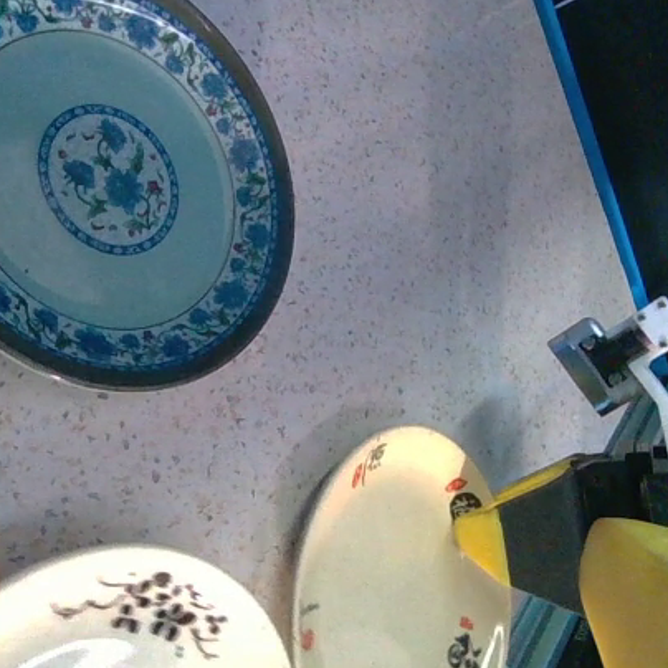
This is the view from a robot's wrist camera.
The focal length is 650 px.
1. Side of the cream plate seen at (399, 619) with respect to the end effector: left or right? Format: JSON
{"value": "right"}
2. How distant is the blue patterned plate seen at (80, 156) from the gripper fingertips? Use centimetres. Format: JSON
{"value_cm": 16.7}
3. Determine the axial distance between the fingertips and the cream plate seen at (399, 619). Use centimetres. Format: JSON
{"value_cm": 13.2}
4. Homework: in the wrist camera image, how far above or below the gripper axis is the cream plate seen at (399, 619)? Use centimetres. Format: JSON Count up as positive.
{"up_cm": -18.4}
